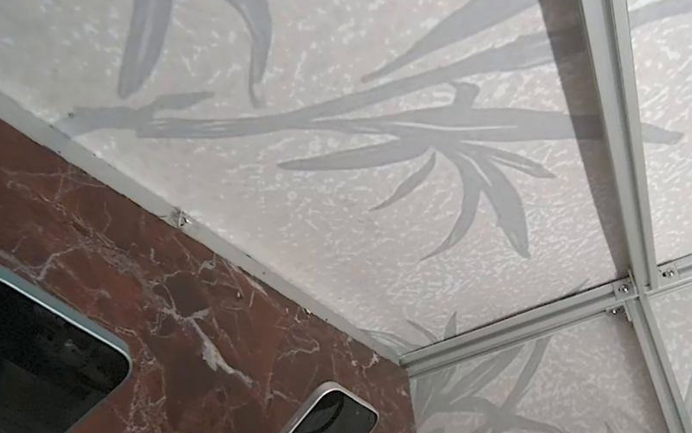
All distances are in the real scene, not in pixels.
The estimated distance from point [341, 186] to point [164, 126] is 17 cm.
In camera coordinates, point [341, 186] has a depth of 60 cm.
In camera coordinates, point [462, 384] has a depth of 89 cm.
A straight line from point [655, 308] to point [263, 47] would be 64 cm long.
In the depth comparison of point [164, 126] and point [314, 305], the closer one is point [164, 126].
The distance from point [462, 384] to point [314, 305] is 31 cm.
The camera is separated from point [669, 24] by 48 cm.
